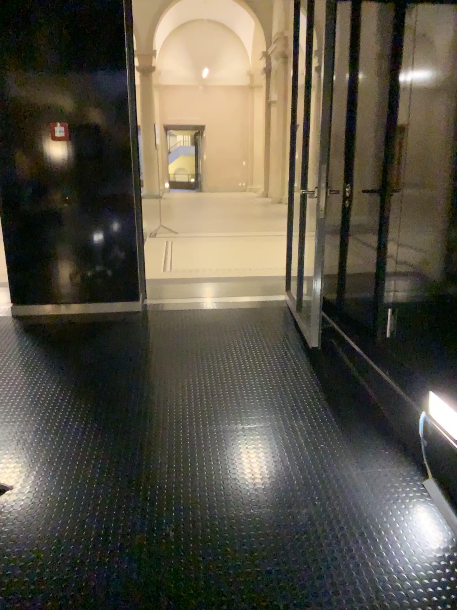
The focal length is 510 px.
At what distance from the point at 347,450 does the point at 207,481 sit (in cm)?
71

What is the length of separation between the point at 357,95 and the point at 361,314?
1547 millimetres

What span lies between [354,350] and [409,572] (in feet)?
5.39

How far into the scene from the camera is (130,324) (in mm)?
4086

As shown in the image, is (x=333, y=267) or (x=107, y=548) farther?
(x=333, y=267)

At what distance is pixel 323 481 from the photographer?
2268 millimetres

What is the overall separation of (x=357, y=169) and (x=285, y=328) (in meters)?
1.31

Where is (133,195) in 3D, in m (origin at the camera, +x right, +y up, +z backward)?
(-0.77, 0.84, -4.15)

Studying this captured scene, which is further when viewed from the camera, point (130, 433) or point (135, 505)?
point (130, 433)

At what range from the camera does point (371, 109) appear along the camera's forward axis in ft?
11.8

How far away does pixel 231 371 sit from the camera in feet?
10.8

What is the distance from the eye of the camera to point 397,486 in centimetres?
224

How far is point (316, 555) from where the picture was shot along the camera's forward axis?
1.88 m

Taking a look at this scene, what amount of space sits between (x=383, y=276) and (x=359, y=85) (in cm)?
135

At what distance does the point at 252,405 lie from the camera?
2.89 meters

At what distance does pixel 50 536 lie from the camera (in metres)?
1.96

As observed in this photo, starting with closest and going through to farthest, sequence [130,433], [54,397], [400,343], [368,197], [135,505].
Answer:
[135,505] < [130,433] < [54,397] < [400,343] < [368,197]

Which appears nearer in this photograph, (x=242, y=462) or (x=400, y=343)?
(x=242, y=462)

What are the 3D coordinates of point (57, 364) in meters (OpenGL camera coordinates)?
(-1.14, -0.44, -3.39)

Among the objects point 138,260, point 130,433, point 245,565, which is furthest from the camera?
point 138,260

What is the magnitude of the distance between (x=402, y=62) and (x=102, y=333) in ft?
9.07

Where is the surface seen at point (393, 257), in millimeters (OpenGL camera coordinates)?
(1073, 266, -3307)

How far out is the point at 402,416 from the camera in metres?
2.63
